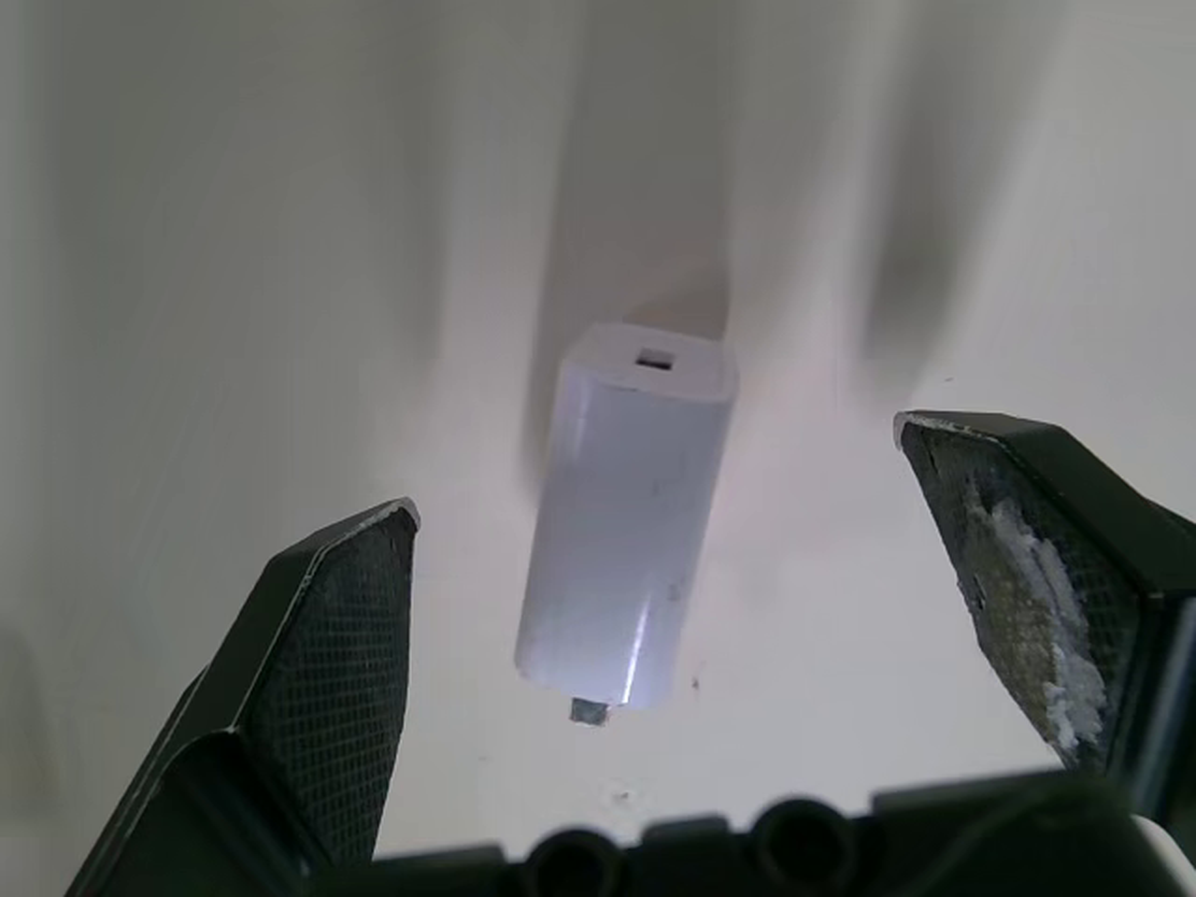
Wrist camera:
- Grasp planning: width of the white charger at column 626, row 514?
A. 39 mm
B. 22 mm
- B
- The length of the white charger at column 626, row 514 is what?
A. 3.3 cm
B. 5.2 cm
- B
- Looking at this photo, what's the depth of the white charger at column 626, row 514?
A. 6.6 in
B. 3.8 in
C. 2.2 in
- B
